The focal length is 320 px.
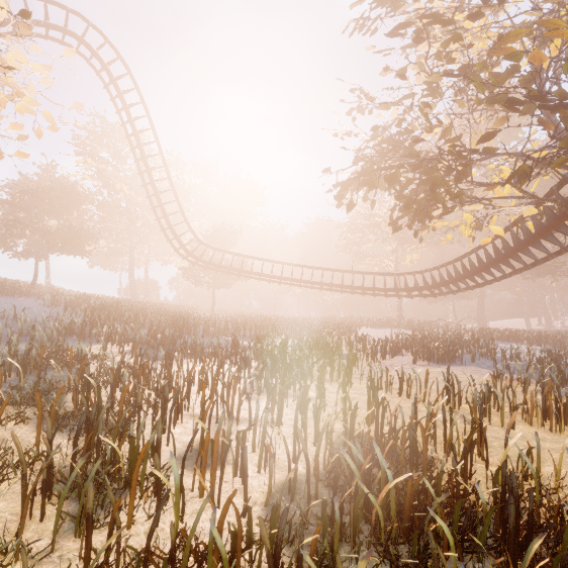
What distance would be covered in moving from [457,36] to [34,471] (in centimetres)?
1249

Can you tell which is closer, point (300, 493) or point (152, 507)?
point (152, 507)

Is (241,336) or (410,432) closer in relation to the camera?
(410,432)

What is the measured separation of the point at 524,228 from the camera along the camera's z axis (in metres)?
14.0

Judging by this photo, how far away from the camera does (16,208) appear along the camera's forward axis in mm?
33102

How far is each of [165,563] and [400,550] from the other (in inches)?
114

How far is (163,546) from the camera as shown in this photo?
4007mm

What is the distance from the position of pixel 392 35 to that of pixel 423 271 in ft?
60.0

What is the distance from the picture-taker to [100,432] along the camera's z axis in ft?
17.7

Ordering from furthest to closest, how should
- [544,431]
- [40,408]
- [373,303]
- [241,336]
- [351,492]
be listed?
[373,303] → [241,336] → [544,431] → [40,408] → [351,492]

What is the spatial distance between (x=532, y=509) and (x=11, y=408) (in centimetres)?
1044

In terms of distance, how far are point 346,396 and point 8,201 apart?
40.1 m

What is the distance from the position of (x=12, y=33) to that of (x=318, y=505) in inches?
1173

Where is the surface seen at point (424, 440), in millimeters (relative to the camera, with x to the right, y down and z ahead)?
(2388, 2635, 5453)

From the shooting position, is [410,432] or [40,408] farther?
[40,408]

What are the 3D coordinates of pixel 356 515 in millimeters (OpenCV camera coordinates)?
(913, 2911, 4084)

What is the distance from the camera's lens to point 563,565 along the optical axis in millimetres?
3630

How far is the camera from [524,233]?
13.7 meters

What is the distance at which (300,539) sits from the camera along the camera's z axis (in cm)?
320

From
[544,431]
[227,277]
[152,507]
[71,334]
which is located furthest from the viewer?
[227,277]

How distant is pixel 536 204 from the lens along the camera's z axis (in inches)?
521

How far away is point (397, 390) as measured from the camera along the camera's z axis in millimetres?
11566

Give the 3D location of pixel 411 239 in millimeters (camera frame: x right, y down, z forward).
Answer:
(16622, -5853, 41542)
